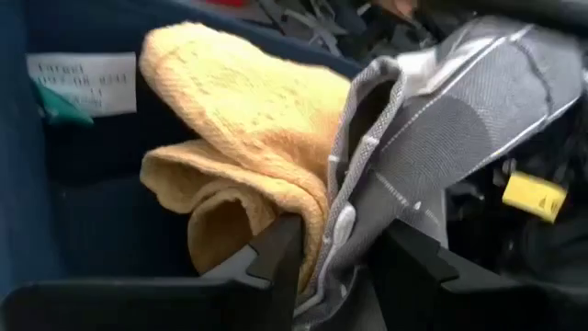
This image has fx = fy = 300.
**Question:** is the grey striped towel located at (x=441, y=129) further away than 16 cm from cam
Answer in JSON.
**Answer:** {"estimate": false}

**Question:** For this image, determine the depth of the surface at (x=234, y=138). (in cm) Answer in JSON.
**Answer:** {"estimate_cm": 11}

**Question:** Can you tell how far the surface at (x=376, y=288) is from the camera? (in cm) Answer in JSON.
**Answer:** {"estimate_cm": 9}

**Question:** How far does the surface at (x=424, y=85) sit from the surface at (x=405, y=184)? (in cm) Answer in JSON.
**Answer:** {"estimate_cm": 3}

**Question:** how about the surface at (x=424, y=85), is it farther than 4 cm from the camera
Answer in JSON.
**Answer:** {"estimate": true}

**Question:** how far between the surface at (x=234, y=138) and the grey striped towel located at (x=441, y=129)
(in cm) Answer in JSON.
**Answer:** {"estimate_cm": 7}

**Question:** Could you estimate how far the surface at (x=405, y=184) is from the camera? (in cm) Answer in JSON.
**Answer:** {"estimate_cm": 9}

